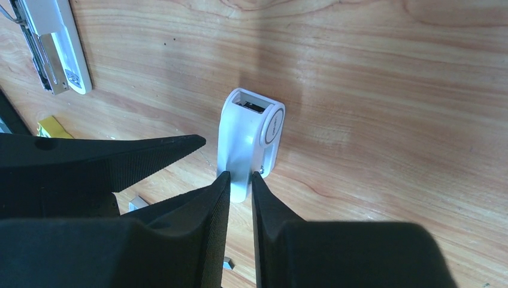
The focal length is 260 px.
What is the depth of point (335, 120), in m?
0.135
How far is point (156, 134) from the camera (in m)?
0.232
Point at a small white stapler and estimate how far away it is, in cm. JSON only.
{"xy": [253, 114], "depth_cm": 12.9}
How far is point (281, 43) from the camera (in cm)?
12.7
